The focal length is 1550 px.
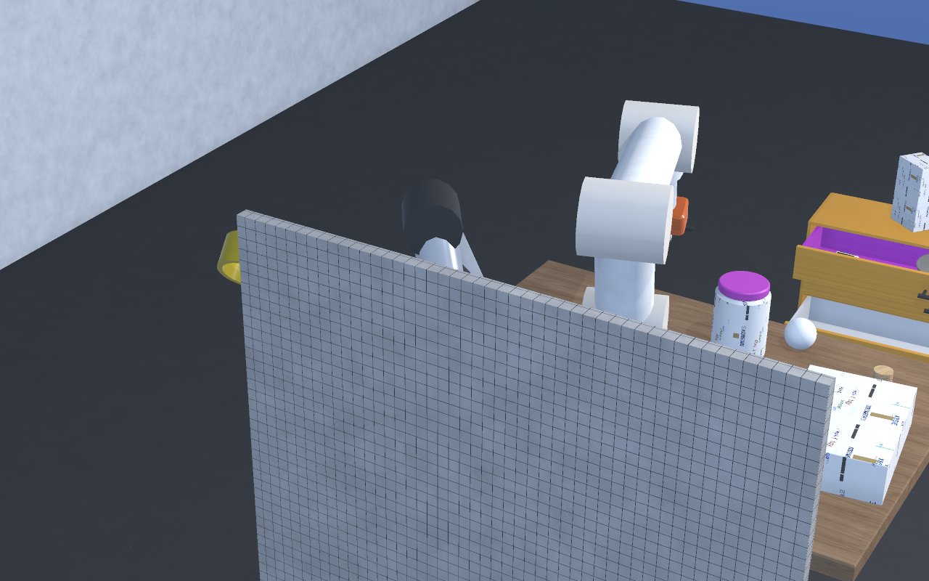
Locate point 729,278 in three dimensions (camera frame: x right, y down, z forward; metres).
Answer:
(0.426, -0.019, 2.488)

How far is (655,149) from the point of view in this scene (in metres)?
2.309

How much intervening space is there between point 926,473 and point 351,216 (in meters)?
2.064

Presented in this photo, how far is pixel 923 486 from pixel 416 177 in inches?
86.89

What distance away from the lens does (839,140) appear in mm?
5616

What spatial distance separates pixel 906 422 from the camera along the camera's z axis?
2.256 m

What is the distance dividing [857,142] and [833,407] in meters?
3.519

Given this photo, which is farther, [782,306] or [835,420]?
[782,306]

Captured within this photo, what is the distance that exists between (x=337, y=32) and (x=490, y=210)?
1.381 m

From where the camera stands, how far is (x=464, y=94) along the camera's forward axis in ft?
19.692

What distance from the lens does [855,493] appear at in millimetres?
2167

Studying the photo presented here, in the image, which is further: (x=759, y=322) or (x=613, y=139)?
(x=613, y=139)

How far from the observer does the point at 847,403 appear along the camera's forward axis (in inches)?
89.58

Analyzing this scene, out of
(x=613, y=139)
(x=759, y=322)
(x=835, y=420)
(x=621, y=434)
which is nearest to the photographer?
(x=621, y=434)

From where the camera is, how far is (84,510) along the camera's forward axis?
355.7 centimetres

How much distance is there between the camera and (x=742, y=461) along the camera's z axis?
1.737m

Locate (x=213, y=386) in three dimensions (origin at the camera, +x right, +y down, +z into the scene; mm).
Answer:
(-657, 249, 4053)
